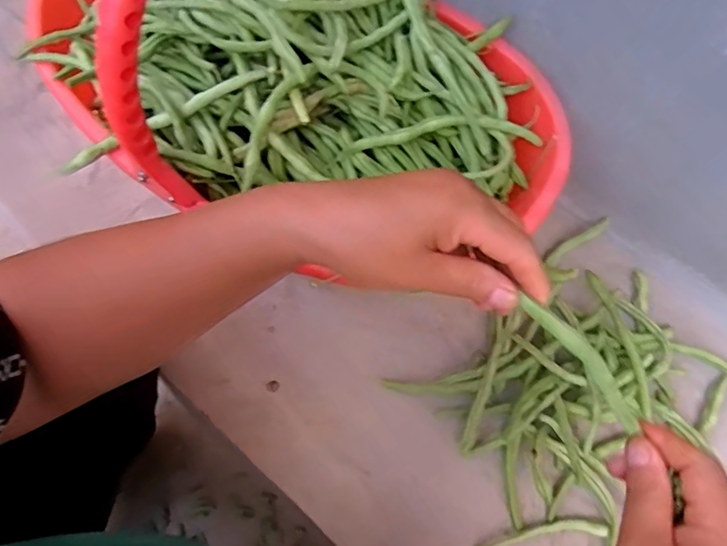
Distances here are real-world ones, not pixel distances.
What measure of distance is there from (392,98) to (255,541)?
0.60 m

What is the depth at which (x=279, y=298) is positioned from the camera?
1.864 feet

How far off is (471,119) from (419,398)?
264 mm

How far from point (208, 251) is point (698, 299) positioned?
524 mm

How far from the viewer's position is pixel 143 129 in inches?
14.68

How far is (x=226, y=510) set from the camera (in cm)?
74.6

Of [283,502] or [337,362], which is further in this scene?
[283,502]

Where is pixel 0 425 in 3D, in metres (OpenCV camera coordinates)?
(-0.188, 0.079, 0.281)

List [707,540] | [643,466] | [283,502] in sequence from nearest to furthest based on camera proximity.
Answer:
[707,540]
[643,466]
[283,502]

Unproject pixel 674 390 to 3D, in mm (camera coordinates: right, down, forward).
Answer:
(311, 117, 543)

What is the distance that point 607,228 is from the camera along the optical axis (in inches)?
23.41

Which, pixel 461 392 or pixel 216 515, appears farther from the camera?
pixel 216 515

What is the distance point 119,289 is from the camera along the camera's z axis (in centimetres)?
29.0

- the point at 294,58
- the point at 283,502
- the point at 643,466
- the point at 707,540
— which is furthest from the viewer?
the point at 283,502

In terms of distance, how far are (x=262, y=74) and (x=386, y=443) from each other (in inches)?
13.74

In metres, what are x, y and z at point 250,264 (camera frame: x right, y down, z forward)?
(-0.058, -0.004, 0.280)

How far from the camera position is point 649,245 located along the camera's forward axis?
0.58 m

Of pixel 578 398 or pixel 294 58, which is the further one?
pixel 578 398

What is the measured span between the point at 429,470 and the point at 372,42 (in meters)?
0.39

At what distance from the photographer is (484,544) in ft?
1.57

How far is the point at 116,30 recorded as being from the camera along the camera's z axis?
0.32 m

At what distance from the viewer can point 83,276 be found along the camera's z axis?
293 mm

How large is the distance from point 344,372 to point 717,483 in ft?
1.11
